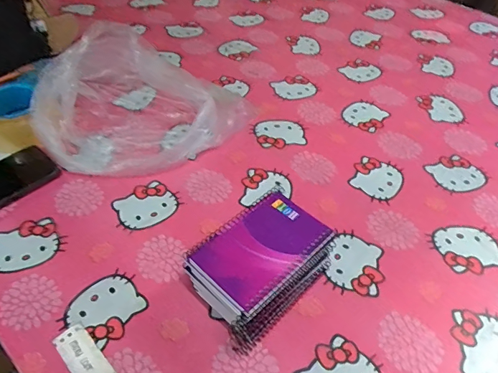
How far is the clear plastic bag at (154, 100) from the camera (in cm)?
64.0
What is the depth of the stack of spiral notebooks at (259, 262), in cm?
44.9
